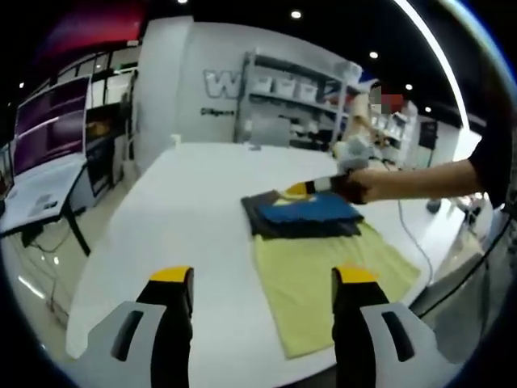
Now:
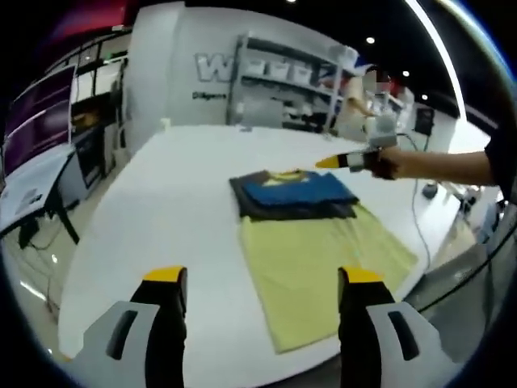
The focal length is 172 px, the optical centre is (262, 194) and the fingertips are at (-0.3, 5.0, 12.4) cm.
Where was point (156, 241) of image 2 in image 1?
[169, 255]
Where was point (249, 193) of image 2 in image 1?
[260, 212]
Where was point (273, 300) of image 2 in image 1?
[283, 312]
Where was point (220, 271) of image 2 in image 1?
[232, 284]
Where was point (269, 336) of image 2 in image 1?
[279, 344]
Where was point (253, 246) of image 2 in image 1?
[265, 263]
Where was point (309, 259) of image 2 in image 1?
[317, 275]
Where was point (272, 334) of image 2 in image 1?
[282, 342]
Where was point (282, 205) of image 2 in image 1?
[292, 224]
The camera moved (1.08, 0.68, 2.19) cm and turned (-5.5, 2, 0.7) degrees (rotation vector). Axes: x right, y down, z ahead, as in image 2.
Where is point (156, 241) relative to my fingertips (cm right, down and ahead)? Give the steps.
Match in image 1: (169, 255)
Lens distortion: too large to triangulate
Estimated depth ≈ 24.5 cm
Right of the camera ≈ -18.0 cm
Down from the camera ≈ 8.0 cm
From the fingertips = (right, down, depth) - fingertips = (-18.0, 8.0, 24.5) - (-0.3, 5.0, 12.4) = (-17.7, 3.0, 12.1) cm
Would closing now pinch that exact spot? no
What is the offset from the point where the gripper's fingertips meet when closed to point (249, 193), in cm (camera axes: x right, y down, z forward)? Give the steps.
Match in image 1: (260, 212)
Lens distortion: small
Corrected for the turn = (260, 212) rotated by (5.5, -2, -0.7) degrees = (254, 195)
Disparity in x = 254 - 249 = 5 px, too small to triangulate
Estimated depth ≈ 38.5 cm
Right of the camera = (x - centre x) * depth / focal length = (249 - 262) * 38.5 / 172 = -2.9 cm
Down from the camera = (y - centre y) * depth / focal length = (193 - 194) * 38.5 / 172 = -0.2 cm
From the fingertips = (right, down, depth) - fingertips = (-2.9, -0.2, 38.5) - (-0.3, 5.0, 12.4) = (-2.6, -5.2, 26.1) cm
Would closing now pinch that exact spot? no
